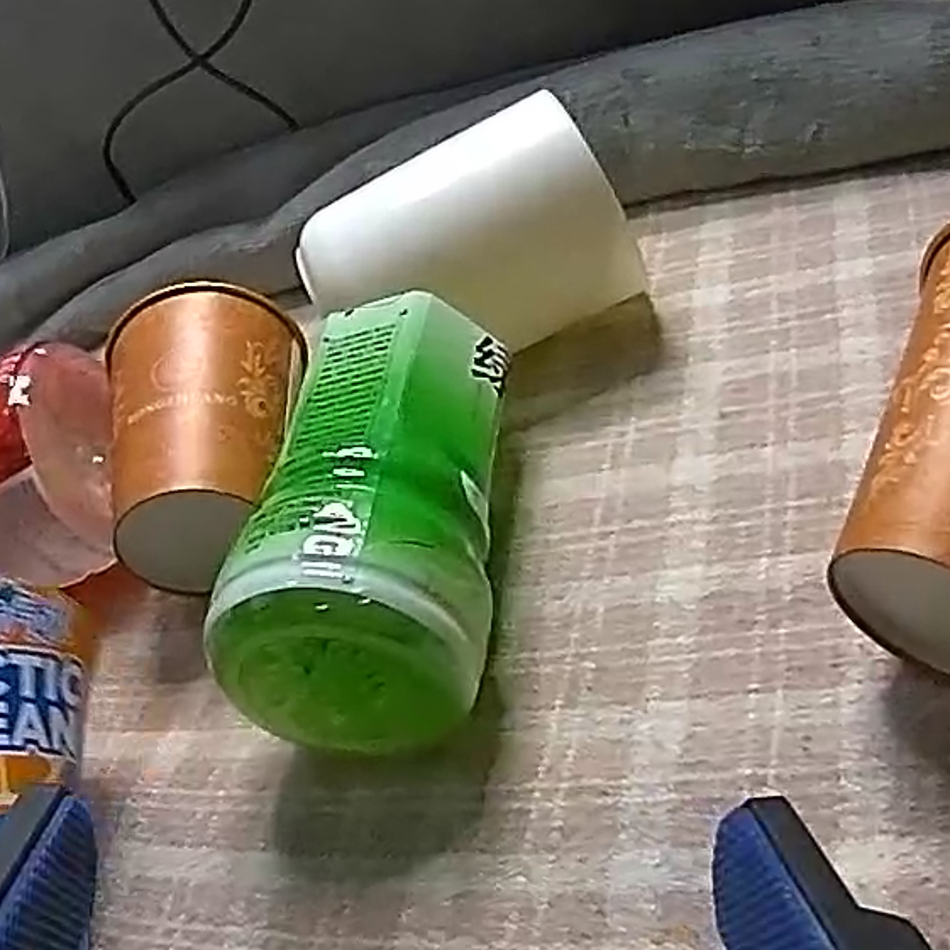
Measuring how far the white cup is from the green bottle at <354, 586>, with the tape's end hooked on the green bottle at <354, 586>, which way does the tape run across the photo: right or left?
right
Suppose the green bottle at <354, 586> and the white cup trade spots. Would the green bottle at <354, 586> then be the one farther left in the image?
no
